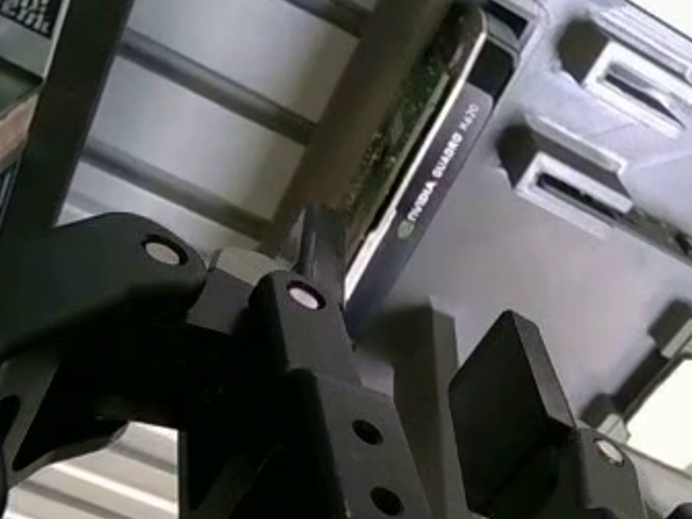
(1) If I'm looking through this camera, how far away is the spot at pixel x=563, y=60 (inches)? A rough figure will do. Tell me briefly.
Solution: Measured from the camera, the spot at pixel x=563, y=60 is 10 inches away.
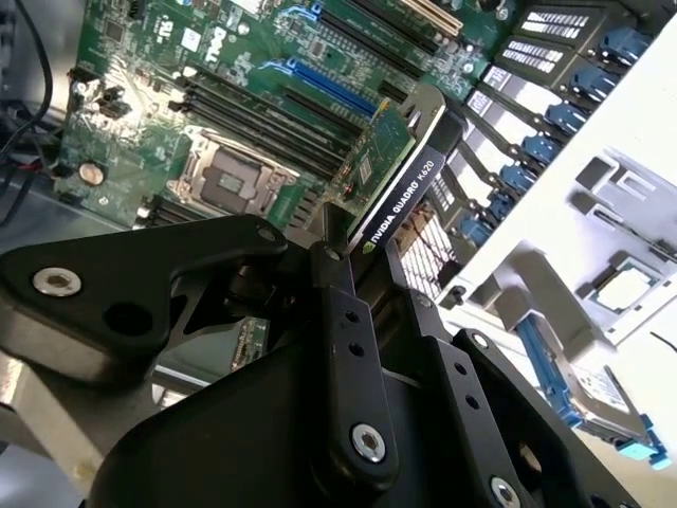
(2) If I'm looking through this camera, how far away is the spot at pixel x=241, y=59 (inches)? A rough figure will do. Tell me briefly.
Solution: Measured from the camera, the spot at pixel x=241, y=59 is 13 inches away.
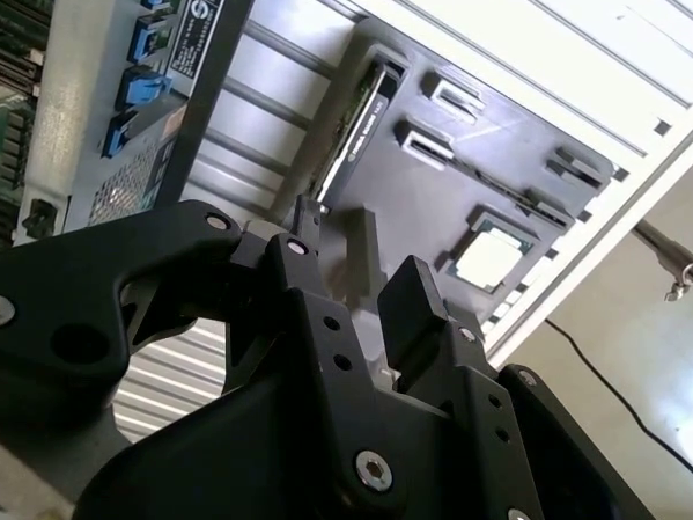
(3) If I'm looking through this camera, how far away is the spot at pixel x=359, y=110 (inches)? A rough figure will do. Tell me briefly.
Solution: Measured from the camera, the spot at pixel x=359, y=110 is 10 inches away.
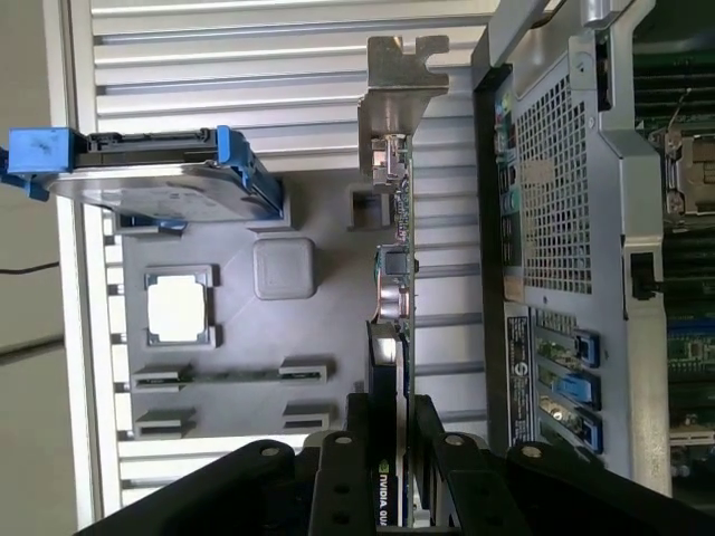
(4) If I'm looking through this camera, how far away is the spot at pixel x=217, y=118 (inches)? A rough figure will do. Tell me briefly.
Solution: Measured from the camera, the spot at pixel x=217, y=118 is 14 inches away.
